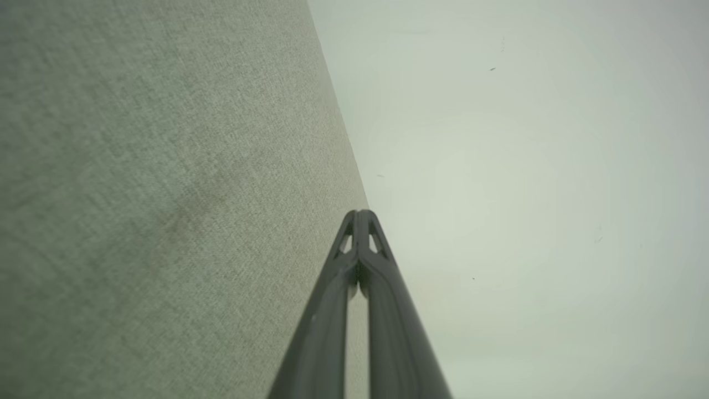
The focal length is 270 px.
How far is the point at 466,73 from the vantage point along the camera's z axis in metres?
0.421

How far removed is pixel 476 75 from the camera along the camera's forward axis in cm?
42.0

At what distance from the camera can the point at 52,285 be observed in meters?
0.073

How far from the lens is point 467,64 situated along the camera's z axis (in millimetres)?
415

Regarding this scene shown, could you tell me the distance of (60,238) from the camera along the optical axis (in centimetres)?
7.6
